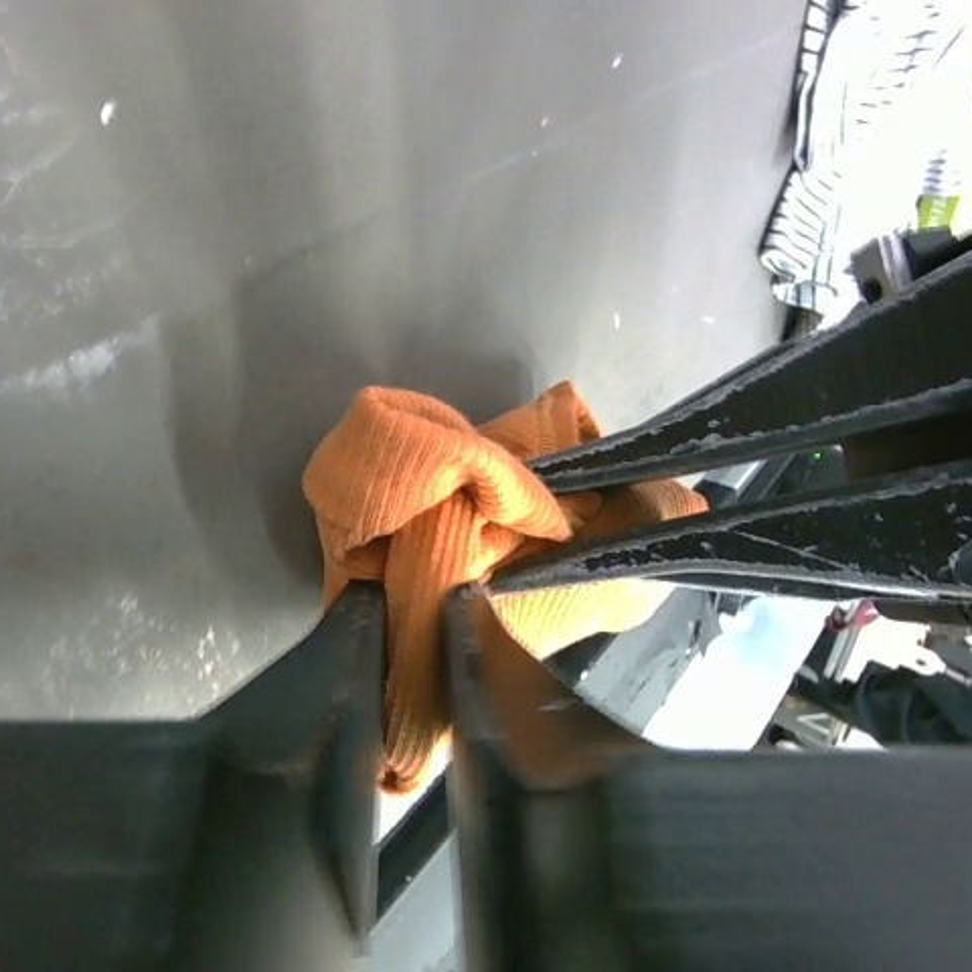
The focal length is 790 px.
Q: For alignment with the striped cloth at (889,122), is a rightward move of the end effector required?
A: yep
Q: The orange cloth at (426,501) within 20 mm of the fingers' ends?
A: nope
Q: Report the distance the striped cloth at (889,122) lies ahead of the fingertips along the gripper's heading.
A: about 28.1 cm
